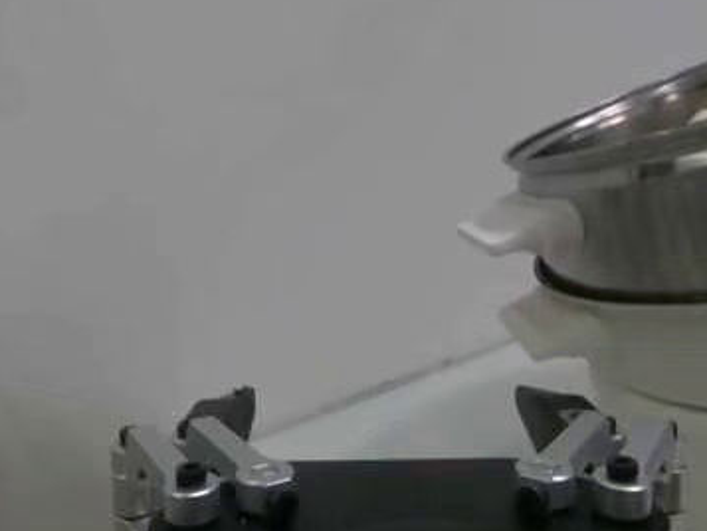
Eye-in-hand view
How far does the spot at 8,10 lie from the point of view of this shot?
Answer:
About 0.623 meters.
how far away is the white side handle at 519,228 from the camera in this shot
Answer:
About 0.325 meters.
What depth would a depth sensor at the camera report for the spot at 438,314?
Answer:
About 0.698 meters.
